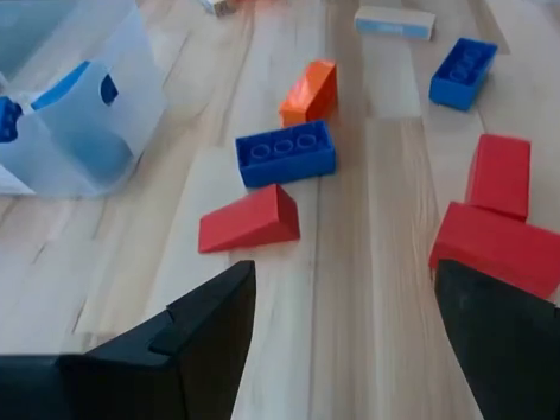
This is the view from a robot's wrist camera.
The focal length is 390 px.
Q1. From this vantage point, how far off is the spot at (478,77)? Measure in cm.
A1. 27.8 centimeters from the camera.

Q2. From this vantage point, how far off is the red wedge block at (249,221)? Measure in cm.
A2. 23.5 centimeters from the camera.

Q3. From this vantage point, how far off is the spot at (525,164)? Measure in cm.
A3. 21.3 centimeters from the camera.

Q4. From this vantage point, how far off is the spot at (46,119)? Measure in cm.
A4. 23.1 centimeters from the camera.

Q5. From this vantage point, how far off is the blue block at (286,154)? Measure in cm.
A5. 26.0 centimeters from the camera.

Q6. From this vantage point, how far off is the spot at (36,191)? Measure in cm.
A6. 28.7 centimeters from the camera.

